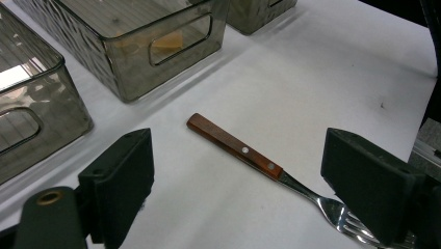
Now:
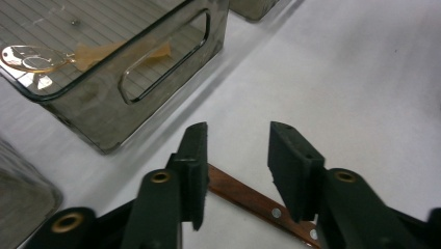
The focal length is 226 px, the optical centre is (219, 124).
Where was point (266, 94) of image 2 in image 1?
[249, 81]
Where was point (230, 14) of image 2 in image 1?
[228, 26]
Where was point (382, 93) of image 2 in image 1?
[338, 91]
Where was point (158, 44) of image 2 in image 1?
[176, 27]
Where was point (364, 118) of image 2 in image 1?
[321, 105]
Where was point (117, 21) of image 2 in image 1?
[145, 23]
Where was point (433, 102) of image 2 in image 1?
[376, 101]
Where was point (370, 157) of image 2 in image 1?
[322, 130]
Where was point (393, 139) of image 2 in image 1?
[342, 121]
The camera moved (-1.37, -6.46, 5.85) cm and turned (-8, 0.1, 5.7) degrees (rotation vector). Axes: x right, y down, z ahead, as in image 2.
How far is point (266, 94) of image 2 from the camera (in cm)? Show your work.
Match in image 1: (249, 81)
Lens distortion: small
With the camera's turn undone = (249, 81) rotated by (8, -0.1, -5.7) degrees = (244, 44)
Disparity in y = 44 - 94 = -50 px
Pixels from centre = 44 - 124 = -80 px
Depth = (focal length · move down - pixels from centre · move ahead) / disparity = (226 · (-6.46) - (-80) · 5.85) / (-50) = (-1459.96 - (-468)) / (-50) = -991.96 / (-50) = 19.8 cm
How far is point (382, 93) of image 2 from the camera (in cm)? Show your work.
Match in image 1: (338, 91)
Lens distortion: small
With the camera's turn undone = (338, 91) rotated by (8, -0.1, -5.7) degrees = (336, 46)
Disparity in y = 46 - 93 = -47 px
Pixels from centre = 46 - 124 = -78 px
Depth = (focal length · move down - pixels from centre · move ahead) / disparity = (226 · (-6.46) - (-78) · 5.85) / (-47) = (-1459.96 - (-456.3)) / (-47) = -1003.66 / (-47) = 21.4 cm
